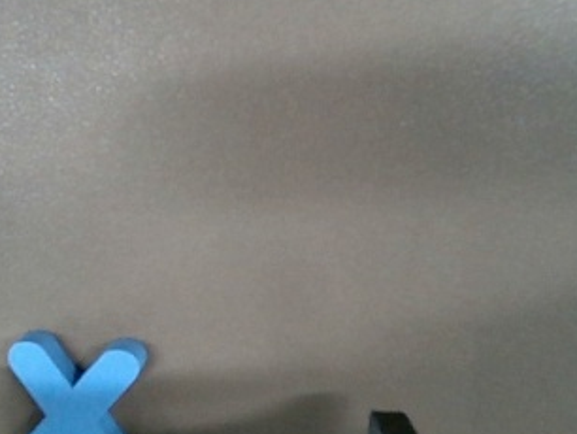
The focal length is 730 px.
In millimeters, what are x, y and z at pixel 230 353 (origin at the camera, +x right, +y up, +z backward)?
(-13, -30, -164)

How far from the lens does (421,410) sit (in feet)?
0.552

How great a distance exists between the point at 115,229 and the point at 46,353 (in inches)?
1.22

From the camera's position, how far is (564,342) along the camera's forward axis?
16.7 centimetres

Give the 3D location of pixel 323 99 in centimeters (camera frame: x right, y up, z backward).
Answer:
(0.7, 2.5, -15.6)

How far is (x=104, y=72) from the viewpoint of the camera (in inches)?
6.02

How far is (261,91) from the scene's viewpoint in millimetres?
155

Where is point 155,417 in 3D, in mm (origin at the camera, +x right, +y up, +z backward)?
(-30, -45, -166)

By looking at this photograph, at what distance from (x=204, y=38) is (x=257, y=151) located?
0.087 feet

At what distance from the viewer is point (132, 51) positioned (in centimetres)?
15.2

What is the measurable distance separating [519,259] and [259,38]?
0.073m

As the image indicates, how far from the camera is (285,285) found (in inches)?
6.39

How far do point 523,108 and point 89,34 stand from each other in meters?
0.093

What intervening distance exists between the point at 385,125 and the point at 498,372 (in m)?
0.059

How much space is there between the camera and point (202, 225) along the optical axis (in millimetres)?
159

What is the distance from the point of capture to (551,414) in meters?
0.170

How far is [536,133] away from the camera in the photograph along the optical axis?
15.9 centimetres

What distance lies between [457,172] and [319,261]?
35mm
